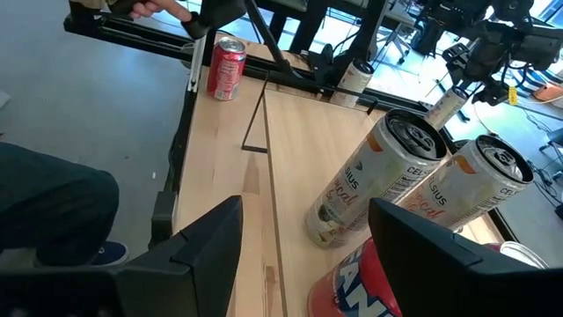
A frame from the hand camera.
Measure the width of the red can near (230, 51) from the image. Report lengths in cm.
6.4 centimetres

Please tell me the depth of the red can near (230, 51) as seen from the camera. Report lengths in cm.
54.9 centimetres

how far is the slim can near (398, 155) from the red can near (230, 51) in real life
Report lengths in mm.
442 millimetres

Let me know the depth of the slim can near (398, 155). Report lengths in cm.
20.5 centimetres

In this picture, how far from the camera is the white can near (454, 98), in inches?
29.0 inches

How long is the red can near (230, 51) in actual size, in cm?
12.7 centimetres

